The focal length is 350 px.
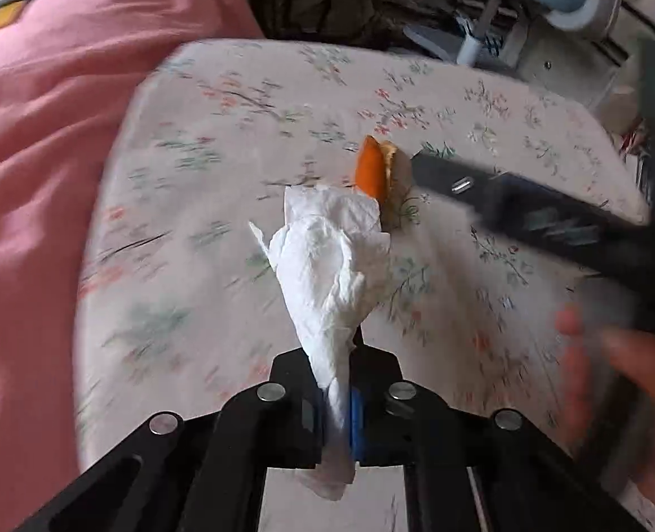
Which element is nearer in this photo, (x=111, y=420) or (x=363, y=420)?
(x=363, y=420)

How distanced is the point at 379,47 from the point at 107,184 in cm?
116.0

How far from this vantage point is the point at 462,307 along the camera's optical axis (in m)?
0.187

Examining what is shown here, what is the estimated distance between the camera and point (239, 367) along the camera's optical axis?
15.2 centimetres

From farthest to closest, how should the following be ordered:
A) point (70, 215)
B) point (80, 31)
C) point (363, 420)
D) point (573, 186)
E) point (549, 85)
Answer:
point (549, 85) → point (573, 186) → point (80, 31) → point (70, 215) → point (363, 420)

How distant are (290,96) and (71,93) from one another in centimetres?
16.4

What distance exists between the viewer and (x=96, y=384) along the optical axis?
132 millimetres

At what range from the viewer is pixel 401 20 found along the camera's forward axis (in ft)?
3.130

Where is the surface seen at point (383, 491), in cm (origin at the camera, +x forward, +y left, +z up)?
(13.7, -2.6, -10.6)

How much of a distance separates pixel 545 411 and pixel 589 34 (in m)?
0.636

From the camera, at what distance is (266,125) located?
0.217 meters

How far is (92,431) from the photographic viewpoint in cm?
12.1

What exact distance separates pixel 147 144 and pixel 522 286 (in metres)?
0.259

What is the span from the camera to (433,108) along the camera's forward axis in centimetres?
25.7

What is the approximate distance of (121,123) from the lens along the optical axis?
19.5cm

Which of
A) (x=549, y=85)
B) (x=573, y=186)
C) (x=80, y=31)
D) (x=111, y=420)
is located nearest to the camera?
(x=111, y=420)

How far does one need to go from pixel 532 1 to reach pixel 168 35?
62.5 centimetres

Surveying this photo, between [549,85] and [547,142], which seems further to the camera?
[549,85]

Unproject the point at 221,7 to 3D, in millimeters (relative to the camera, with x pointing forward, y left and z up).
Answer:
(312, 127, 302)

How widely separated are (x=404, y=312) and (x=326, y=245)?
8.9 cm

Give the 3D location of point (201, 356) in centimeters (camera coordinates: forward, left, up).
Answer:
(15.0, 5.8, -4.3)

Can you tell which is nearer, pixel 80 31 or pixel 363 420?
pixel 363 420

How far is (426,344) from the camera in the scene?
0.570 feet
